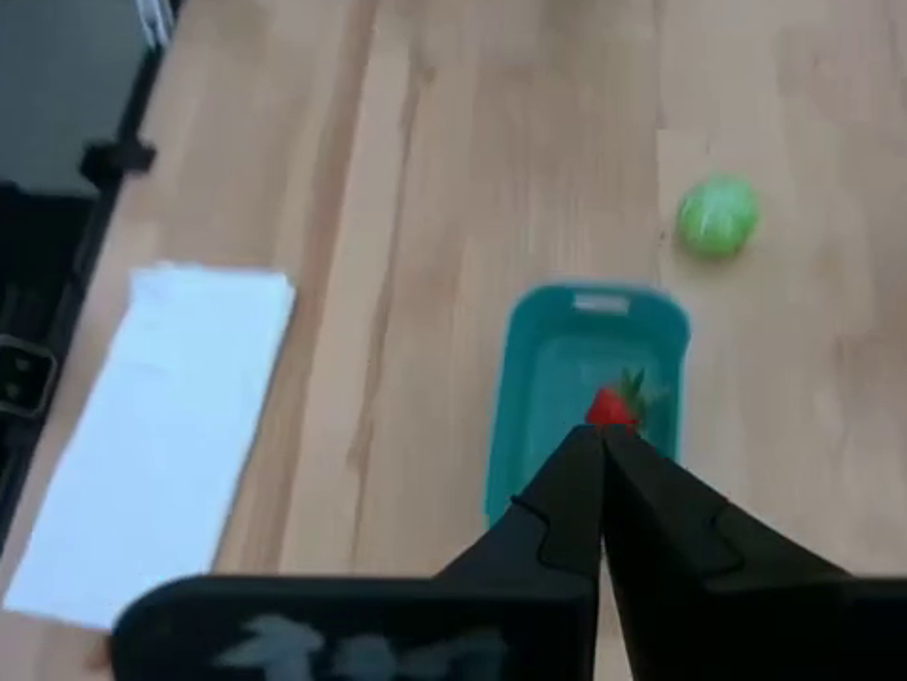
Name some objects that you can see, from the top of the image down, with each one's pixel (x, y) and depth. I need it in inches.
- green ball: [717, 216], 15.2 in
- teal plastic tray: [565, 343], 15.8 in
- white cloth: [142, 490], 15.2 in

